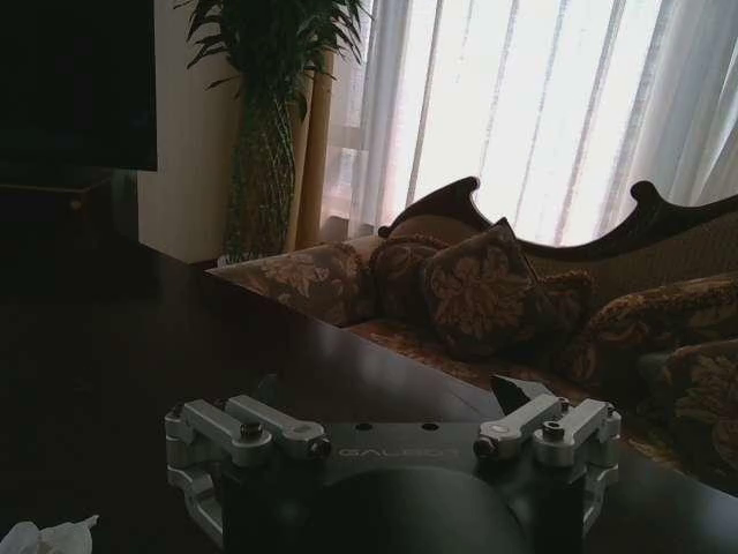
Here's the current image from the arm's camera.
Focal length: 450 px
How far is the spot at pixel (384, 82) away from the spot at pixel (648, 155)? Answer in feet. Number only. Answer: 4
Estimate the distance between the camera and the spot at pixel (451, 225). Answer in feet. Number only. Answer: 5
What's the depth of the spot at pixel (65, 34) in this frame? Answer in feet. Number only. Answer: 6
Find the depth of the spot at pixel (394, 316). Answer in feet. Number only. Answer: 5
Estimate the distance between the camera and the spot at pixel (518, 140). Answer in feet. Number only. Answer: 7
Could you estimate how far the spot at pixel (384, 82) is from the camera? Answer in feet. Number only. Answer: 8
